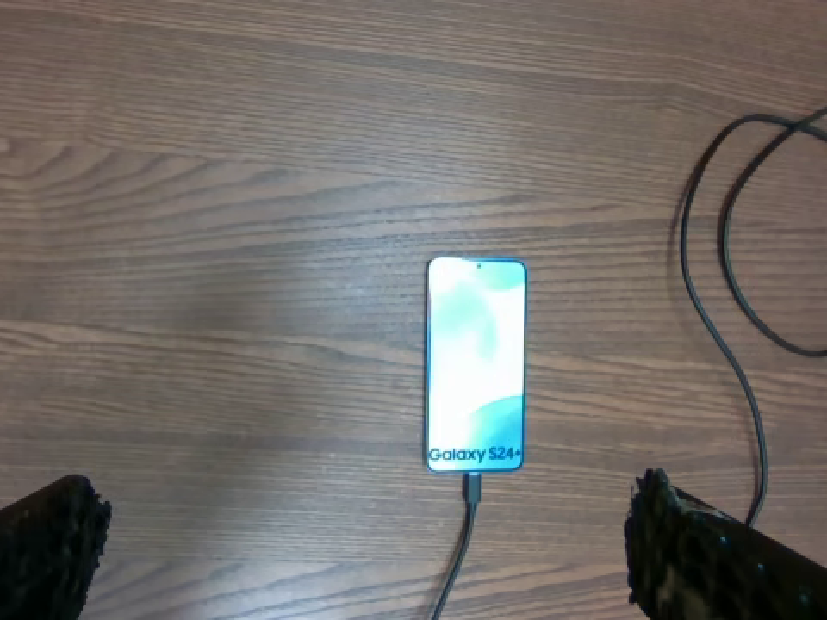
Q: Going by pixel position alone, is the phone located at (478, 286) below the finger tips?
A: no
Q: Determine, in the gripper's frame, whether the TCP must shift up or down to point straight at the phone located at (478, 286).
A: down
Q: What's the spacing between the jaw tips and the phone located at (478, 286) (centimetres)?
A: 33.3 cm
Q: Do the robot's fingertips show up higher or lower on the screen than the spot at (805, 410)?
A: lower
